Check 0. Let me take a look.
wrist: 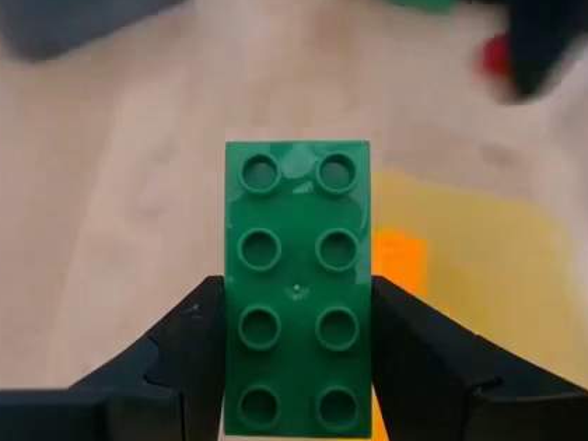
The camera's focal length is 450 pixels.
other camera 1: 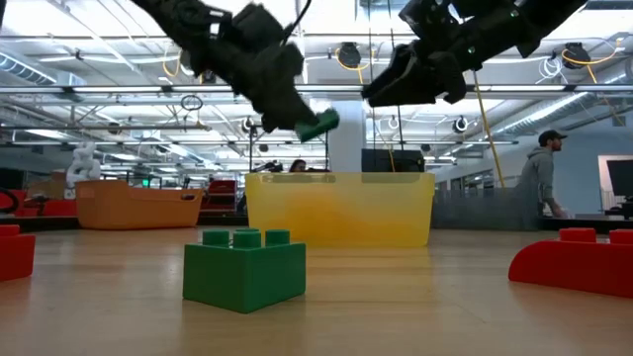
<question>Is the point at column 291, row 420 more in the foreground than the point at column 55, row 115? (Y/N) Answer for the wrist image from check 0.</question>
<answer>Y</answer>
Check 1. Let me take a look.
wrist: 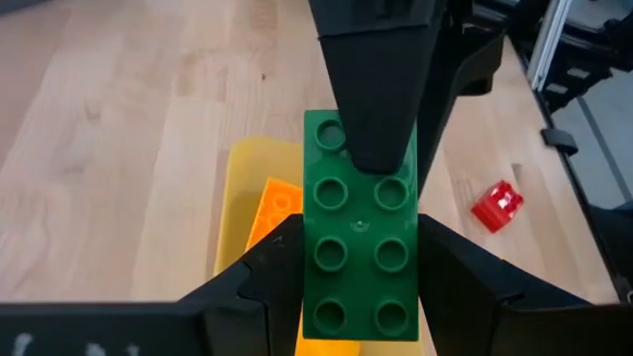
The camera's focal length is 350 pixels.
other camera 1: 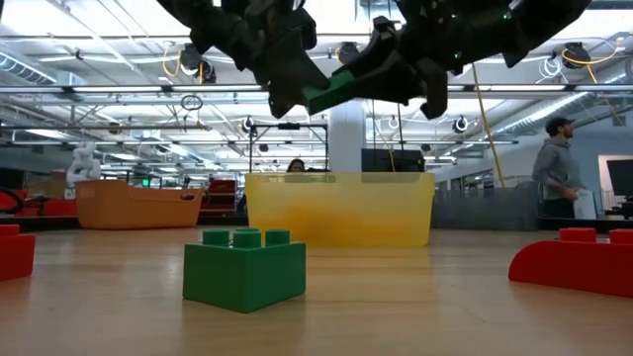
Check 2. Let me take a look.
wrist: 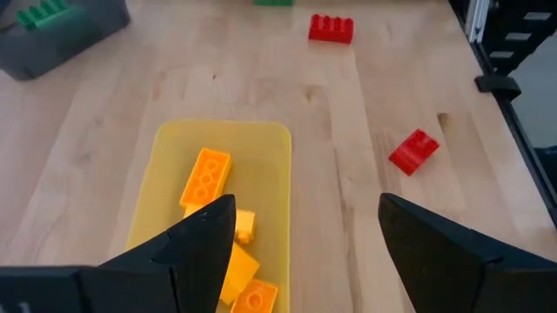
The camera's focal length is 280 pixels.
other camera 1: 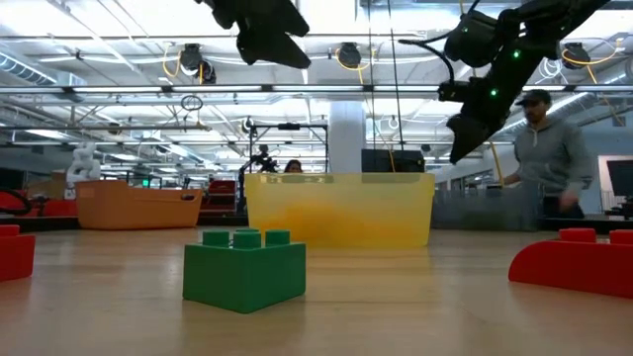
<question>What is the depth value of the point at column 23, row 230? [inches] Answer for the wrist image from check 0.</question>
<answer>It's about 9 inches away.</answer>
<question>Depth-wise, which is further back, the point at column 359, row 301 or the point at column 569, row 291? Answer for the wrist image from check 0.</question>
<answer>The point at column 569, row 291.</answer>
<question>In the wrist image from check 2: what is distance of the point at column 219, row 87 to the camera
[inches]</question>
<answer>Estimated at 14 inches.</answer>
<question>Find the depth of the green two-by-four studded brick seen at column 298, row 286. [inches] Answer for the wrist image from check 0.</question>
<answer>The camera is 4 inches from the green two-by-four studded brick seen at column 298, row 286.</answer>
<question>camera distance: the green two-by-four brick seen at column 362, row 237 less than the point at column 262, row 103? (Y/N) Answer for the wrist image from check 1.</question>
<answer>Y</answer>
